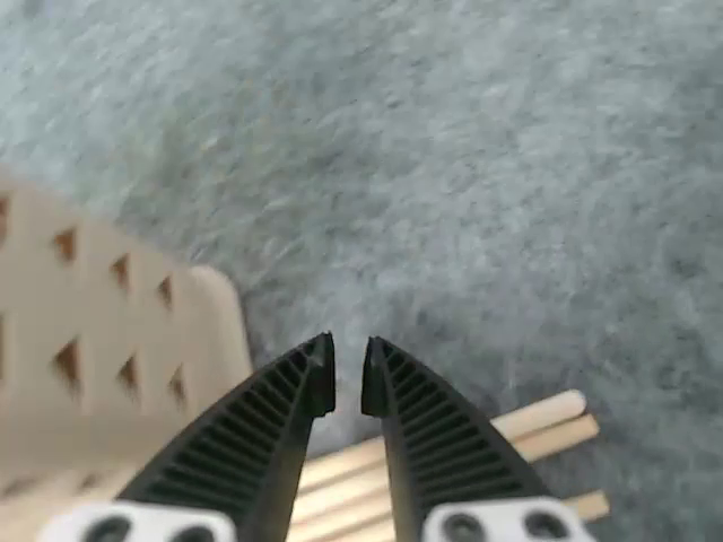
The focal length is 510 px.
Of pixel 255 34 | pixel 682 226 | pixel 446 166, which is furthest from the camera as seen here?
pixel 255 34

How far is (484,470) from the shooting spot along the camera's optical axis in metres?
0.086

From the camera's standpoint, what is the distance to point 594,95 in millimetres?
148

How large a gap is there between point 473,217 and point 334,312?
0.164ft

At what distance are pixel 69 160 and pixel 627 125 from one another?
0.736 feet

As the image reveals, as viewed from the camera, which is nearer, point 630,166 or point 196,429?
point 196,429

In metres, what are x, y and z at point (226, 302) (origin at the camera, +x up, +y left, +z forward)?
(-0.010, 0.047, 0.162)

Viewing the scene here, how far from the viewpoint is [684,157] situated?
132 mm

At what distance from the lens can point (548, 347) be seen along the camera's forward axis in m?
0.128

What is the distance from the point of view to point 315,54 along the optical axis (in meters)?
0.199

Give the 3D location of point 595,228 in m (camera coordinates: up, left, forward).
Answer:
(0.011, -0.059, 0.134)

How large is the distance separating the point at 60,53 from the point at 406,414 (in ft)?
0.894

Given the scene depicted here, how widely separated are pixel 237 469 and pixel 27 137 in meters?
0.239

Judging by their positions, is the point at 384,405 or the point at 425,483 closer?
the point at 425,483

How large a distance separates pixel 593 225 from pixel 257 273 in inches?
4.09

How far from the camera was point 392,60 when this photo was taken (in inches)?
7.17

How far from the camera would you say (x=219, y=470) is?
0.085 meters

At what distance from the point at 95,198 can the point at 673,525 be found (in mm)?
225

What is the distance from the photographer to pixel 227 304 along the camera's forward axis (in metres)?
0.162

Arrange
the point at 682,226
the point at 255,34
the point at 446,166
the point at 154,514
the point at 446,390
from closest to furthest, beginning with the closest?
the point at 154,514
the point at 446,390
the point at 682,226
the point at 446,166
the point at 255,34

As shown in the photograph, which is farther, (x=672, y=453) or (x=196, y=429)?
(x=672, y=453)

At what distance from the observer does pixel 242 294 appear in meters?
0.169

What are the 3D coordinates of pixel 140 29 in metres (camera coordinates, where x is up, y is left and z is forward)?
(0.116, 0.111, 0.244)
